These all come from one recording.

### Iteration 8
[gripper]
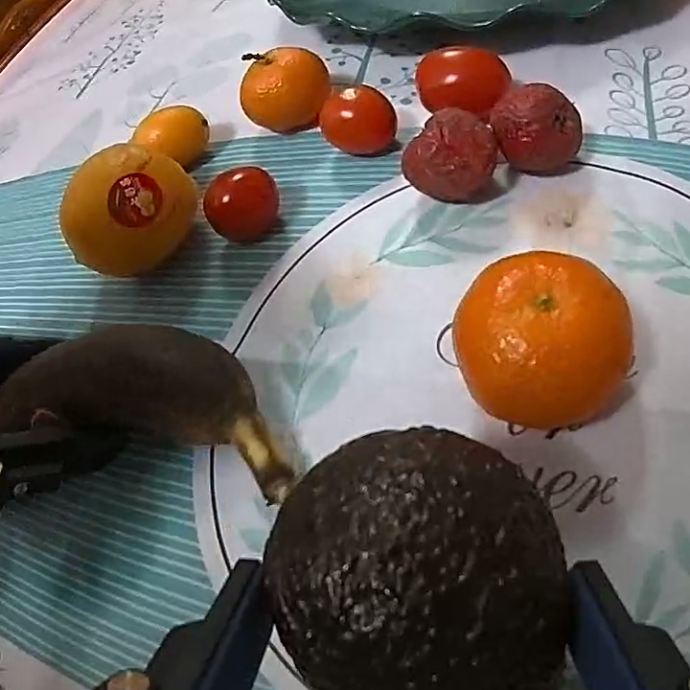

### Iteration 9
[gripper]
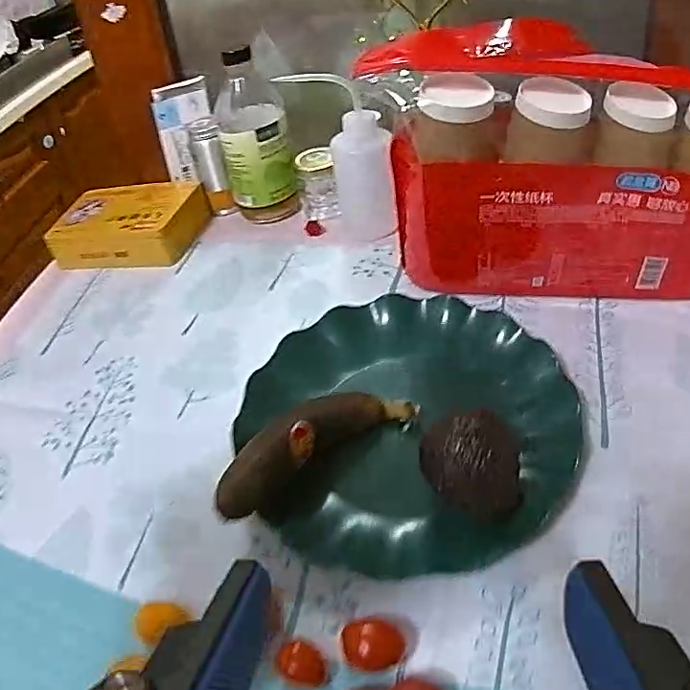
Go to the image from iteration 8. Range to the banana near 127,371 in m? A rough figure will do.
Approximately 0.16 m.
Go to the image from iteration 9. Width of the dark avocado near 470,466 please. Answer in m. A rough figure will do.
About 0.06 m across.
